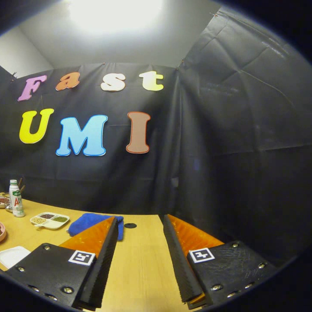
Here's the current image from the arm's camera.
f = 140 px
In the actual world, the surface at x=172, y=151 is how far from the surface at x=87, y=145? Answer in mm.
536 mm.
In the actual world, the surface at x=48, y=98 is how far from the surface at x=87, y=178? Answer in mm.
811 mm.
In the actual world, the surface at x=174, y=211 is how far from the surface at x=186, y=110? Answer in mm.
785 mm.
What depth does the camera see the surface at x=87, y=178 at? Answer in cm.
76.5 cm.
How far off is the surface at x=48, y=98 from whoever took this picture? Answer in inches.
31.2 in.
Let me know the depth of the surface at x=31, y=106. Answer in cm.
74.8 cm.
